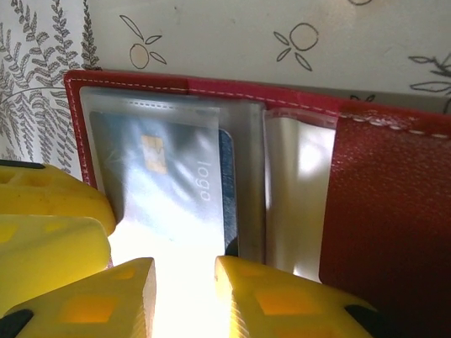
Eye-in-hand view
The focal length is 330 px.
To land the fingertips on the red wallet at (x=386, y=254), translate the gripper 39 mm to the right, 25 mm up and 20 mm back.
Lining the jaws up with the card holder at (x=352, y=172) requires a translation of 32 mm to the right and 40 mm up.
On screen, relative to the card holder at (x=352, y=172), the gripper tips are lower.
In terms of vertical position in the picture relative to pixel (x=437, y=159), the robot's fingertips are further down.
